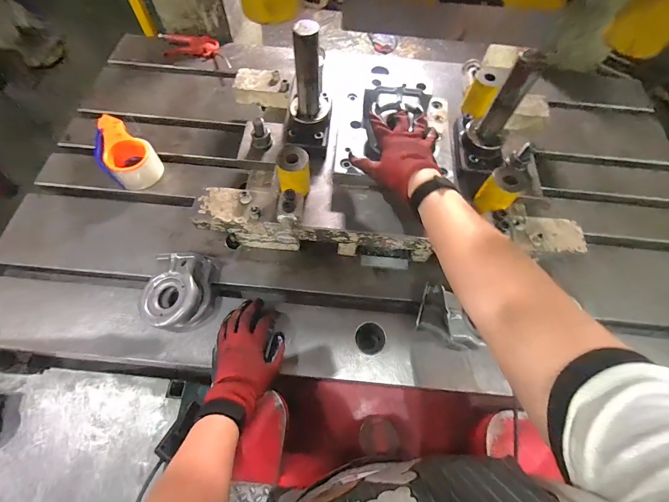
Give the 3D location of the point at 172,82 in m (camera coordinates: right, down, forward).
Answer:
(-0.411, -0.428, 0.791)

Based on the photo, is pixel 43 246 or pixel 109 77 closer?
pixel 43 246

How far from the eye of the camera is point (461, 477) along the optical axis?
23.7 cm

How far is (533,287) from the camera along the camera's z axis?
0.290 metres

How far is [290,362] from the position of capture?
0.507 meters

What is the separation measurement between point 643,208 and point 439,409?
59.4cm

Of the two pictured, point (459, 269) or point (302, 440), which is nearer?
point (459, 269)

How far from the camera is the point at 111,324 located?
0.530 meters

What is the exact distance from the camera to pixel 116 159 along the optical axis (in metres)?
0.621

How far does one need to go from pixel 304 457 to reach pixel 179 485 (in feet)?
0.924

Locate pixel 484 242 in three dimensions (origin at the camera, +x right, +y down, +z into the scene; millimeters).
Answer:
(158, -9, 330)

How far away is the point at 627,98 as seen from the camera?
753 millimetres

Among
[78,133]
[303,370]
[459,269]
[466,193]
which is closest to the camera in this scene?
[459,269]

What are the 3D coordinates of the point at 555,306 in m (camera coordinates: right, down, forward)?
(0.193, 0.049, 0.273)

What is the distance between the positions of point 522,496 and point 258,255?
19.64 inches

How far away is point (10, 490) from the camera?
727 millimetres

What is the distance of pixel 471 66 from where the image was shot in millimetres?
655

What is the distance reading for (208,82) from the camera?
784 mm

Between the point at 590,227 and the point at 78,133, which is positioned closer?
the point at 590,227

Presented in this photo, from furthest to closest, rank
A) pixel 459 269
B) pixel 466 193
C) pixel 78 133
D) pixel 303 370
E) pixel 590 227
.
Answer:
pixel 78 133, pixel 590 227, pixel 466 193, pixel 303 370, pixel 459 269

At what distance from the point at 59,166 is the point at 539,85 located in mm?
1159

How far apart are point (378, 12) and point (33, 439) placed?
1.158 metres

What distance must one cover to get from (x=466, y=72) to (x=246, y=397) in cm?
73.9
